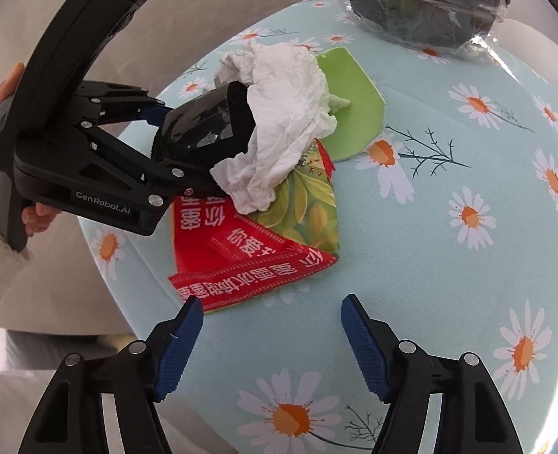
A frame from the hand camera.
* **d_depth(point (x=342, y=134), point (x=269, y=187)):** 3 cm
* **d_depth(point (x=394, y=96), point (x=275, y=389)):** 6 cm
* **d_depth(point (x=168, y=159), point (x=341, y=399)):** 3 cm
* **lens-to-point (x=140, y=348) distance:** 7 cm
